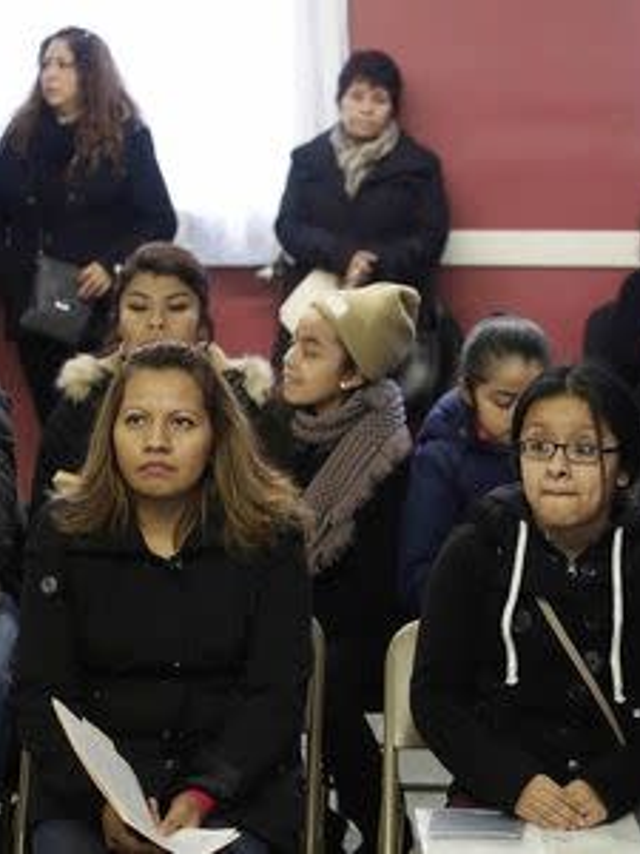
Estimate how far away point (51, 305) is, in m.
5.320
